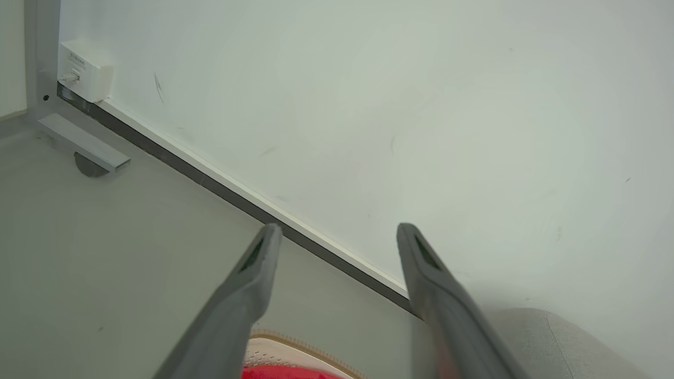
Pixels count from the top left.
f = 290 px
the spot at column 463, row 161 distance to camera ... 58.1 centimeters
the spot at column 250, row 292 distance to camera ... 7.4 centimeters
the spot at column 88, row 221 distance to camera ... 50.2 centimeters
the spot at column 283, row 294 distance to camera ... 63.1 centimeters
